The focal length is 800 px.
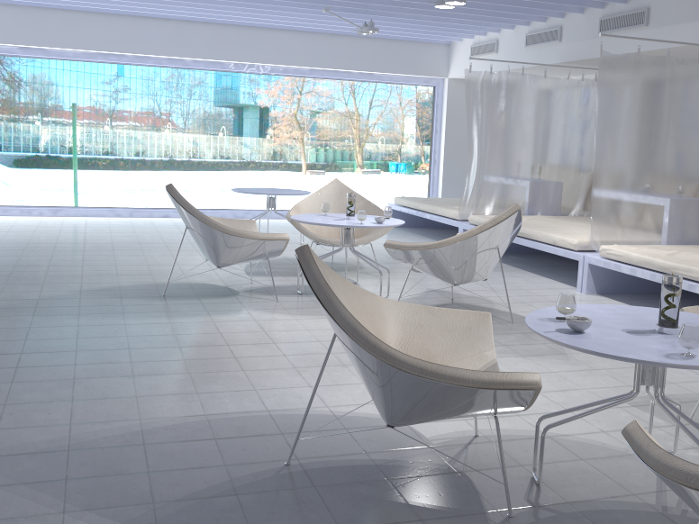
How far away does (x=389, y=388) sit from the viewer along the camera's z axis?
238cm

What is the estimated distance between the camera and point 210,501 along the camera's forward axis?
245cm

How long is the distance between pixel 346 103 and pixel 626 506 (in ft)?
34.1

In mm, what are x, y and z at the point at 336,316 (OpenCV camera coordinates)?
(-39, 163, 2406)

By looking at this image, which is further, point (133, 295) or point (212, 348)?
point (133, 295)

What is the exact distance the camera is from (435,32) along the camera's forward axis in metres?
9.98

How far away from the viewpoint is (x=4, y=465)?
2.66 metres

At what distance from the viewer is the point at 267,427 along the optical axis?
122 inches

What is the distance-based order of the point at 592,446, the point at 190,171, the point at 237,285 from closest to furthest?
the point at 592,446, the point at 237,285, the point at 190,171

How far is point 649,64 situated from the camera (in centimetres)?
607

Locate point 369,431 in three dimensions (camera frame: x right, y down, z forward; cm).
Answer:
(8, 65, 308)

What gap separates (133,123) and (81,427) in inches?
358

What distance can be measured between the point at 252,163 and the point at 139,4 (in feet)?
11.7

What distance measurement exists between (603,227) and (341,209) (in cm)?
220

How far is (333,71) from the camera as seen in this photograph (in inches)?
415

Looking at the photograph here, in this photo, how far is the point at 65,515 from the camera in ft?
7.67

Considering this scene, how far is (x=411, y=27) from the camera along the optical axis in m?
9.51

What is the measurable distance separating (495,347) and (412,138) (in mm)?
8705

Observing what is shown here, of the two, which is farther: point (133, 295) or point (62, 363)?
point (133, 295)

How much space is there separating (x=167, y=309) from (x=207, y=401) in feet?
5.85

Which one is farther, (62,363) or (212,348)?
(212,348)

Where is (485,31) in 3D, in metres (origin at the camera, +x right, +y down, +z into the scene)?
(1.63, -2.76, 9.43)

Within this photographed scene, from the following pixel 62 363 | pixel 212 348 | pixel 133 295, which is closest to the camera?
pixel 62 363
